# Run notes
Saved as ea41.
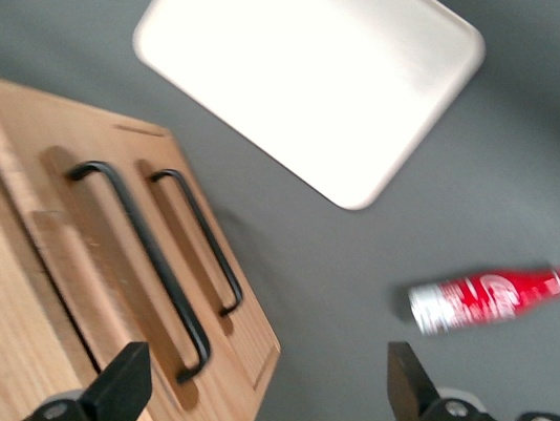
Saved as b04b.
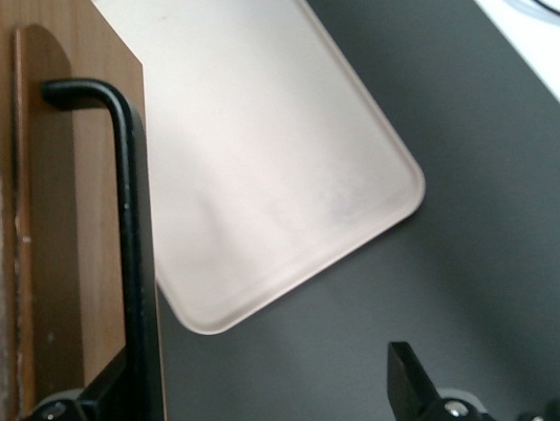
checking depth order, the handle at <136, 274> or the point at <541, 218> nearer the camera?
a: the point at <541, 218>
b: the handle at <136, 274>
b

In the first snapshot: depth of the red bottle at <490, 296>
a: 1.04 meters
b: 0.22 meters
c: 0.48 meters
c

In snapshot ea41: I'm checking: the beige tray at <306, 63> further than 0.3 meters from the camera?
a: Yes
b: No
a

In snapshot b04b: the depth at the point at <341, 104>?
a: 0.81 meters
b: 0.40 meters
b

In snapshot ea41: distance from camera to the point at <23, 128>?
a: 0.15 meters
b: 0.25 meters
b

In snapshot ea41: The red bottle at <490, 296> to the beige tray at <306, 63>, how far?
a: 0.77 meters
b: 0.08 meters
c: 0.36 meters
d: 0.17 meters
c

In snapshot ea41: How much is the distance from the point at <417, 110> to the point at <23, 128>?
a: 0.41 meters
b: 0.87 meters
a

